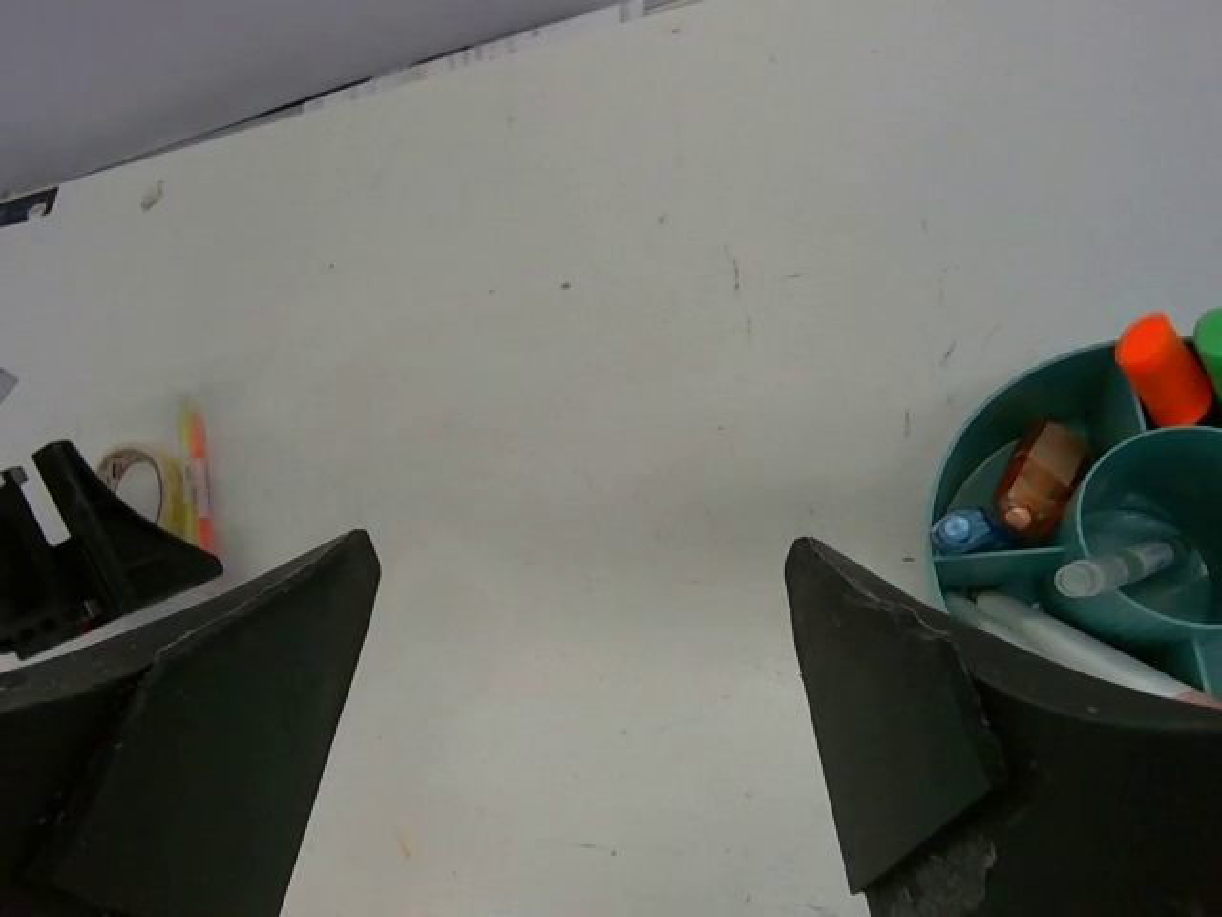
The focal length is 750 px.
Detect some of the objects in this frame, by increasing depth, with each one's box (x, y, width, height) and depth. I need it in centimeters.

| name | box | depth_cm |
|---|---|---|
| clear plastic tube | [1054, 539, 134, 59] | 21.0 |
| orange marker | [1115, 313, 99, 113] | 24.4 |
| blue bottle | [930, 508, 84, 48] | 25.0 |
| teal desk organizer | [930, 342, 292, 353] | 26.5 |
| orange marker | [189, 409, 27, 145] | 56.8 |
| orange yellow highlighter | [179, 403, 37, 151] | 57.5 |

